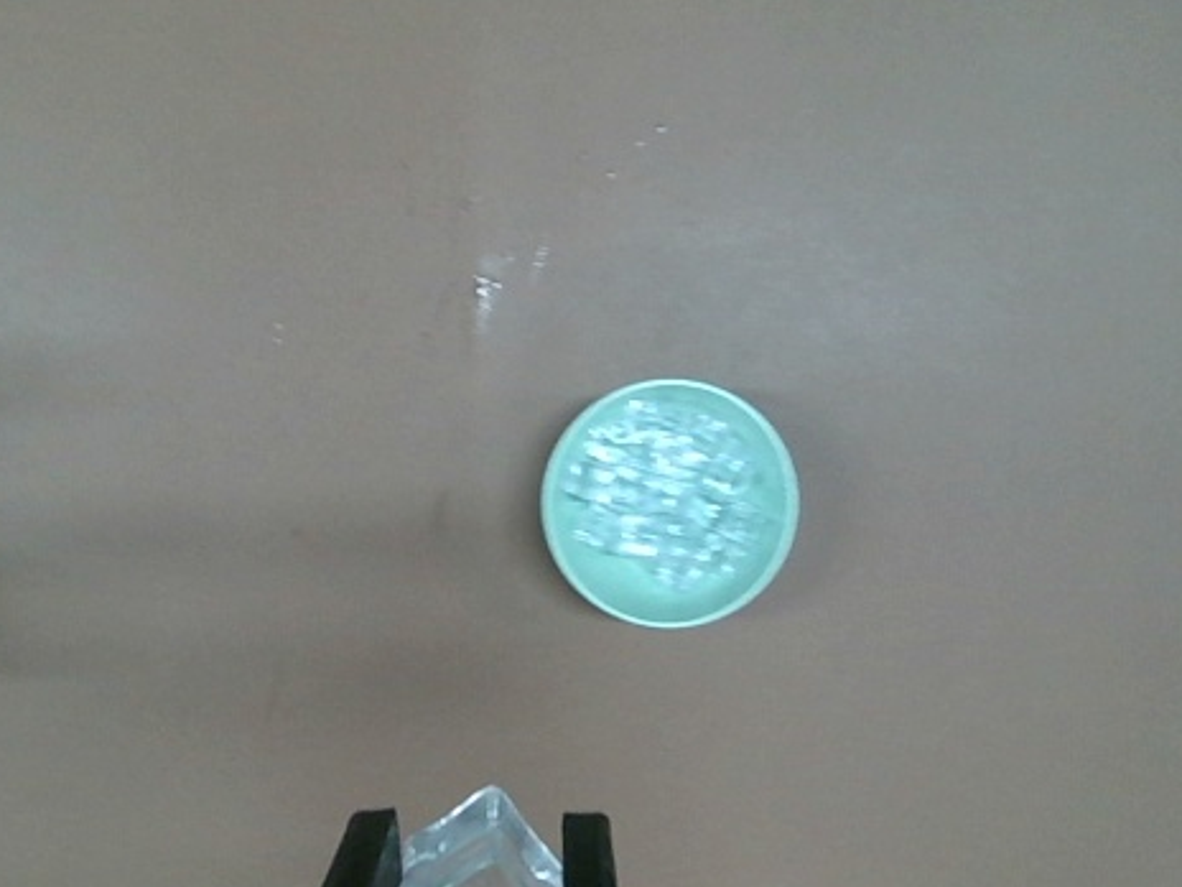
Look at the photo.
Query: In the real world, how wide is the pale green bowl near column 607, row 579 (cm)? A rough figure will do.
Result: 14
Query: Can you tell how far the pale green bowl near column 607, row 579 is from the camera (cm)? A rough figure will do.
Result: 56
